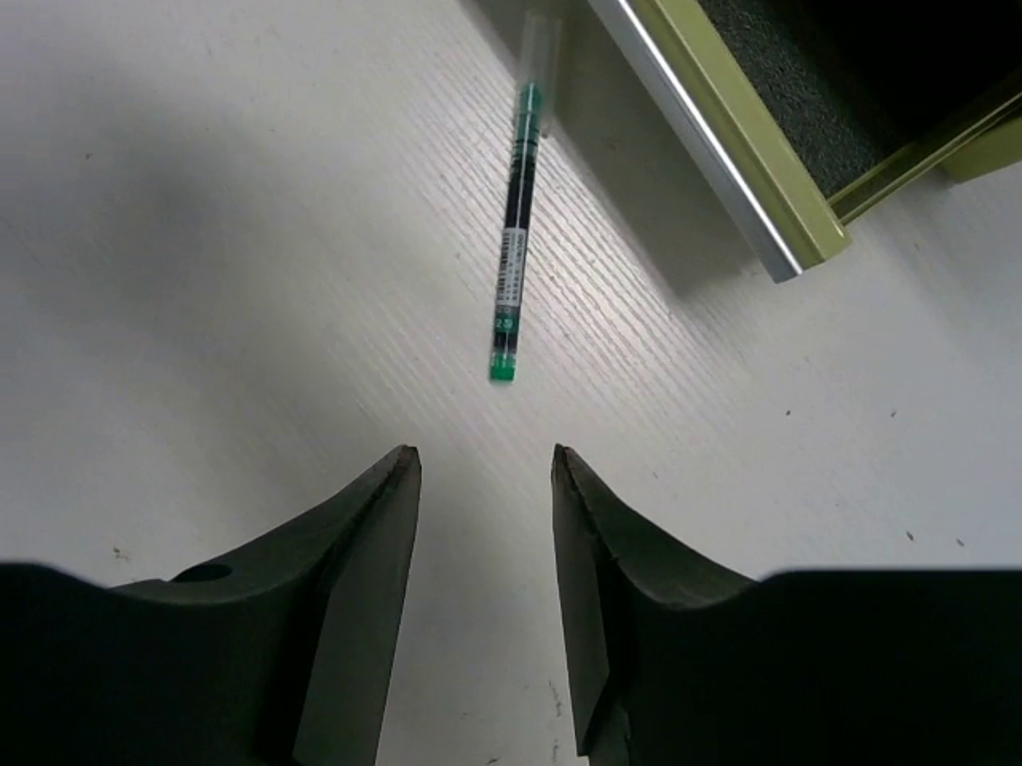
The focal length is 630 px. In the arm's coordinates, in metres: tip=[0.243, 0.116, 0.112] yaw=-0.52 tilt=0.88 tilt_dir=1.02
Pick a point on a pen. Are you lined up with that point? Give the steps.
Pen: pixel (534, 107)
Going straight down, the gripper lands at: (486, 432)
Offset right in the image ≈ 0.018 m
Offset up in the image ≈ 0.126 m
Image right, in the arm's axes = (cos(yaw), sin(yaw)) = (cos(-0.52), sin(-0.52)) = (0.868, -0.497)
Image up, in the arm's axes = (-sin(yaw), cos(yaw)) = (0.497, 0.868)
Move = offset right × image right + offset up × image up = 0.018 × (0.868, -0.497) + 0.126 × (0.497, 0.868) = (0.078, 0.100) m
Goal = tip + move = (0.243, 0.116) + (0.078, 0.100) = (0.321, 0.216) m
Length of the move = √(0.078² + 0.100²) = 0.127 m
Lined up (within 0.02 m)? 0.127 ≥ 0.02, so no
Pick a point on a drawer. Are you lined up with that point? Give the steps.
Drawer: pixel (807, 107)
Going straight down, the gripper lands at: (486, 432)
Offset right in the image ≈ 0.120 m
Offset up in the image ≈ 0.124 m
Image right, in the arm's axes = (cos(yaw), sin(yaw)) = (cos(-0.52), sin(-0.52)) = (0.868, -0.497)
Image up, in the arm's axes = (-sin(yaw), cos(yaw)) = (0.497, 0.868)
Move = offset right × image right + offset up × image up = 0.120 × (0.868, -0.497) + 0.124 × (0.497, 0.868) = (0.166, 0.048) m
Goal = tip + move = (0.243, 0.116) + (0.166, 0.048) = (0.409, 0.164) m
Length of the move = √(0.166² + 0.048²) = 0.173 m
Lined up (within 0.02 m)? 0.173 ≥ 0.02, so no
